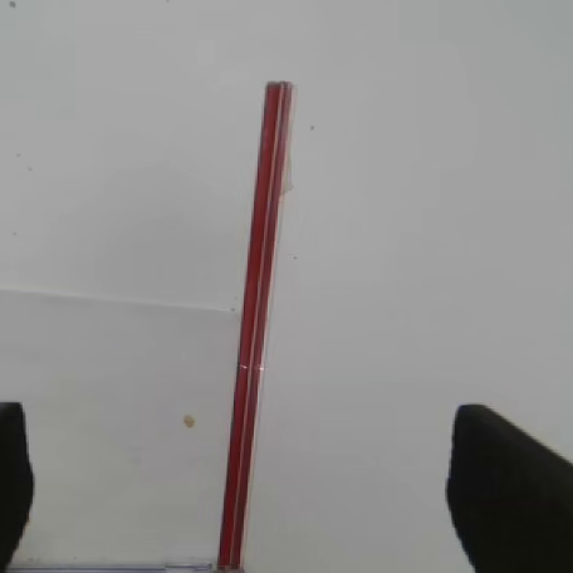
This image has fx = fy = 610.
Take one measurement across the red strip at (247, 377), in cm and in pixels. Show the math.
Physical size ~ 21.6 cm
Edges: (227, 567), (280, 83)
Size in pixels = sqrt((280 - 227)**2 + (567 - 83)**2) = 487 px
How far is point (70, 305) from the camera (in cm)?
25.3
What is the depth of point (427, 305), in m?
0.272
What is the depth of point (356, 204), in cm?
25.9
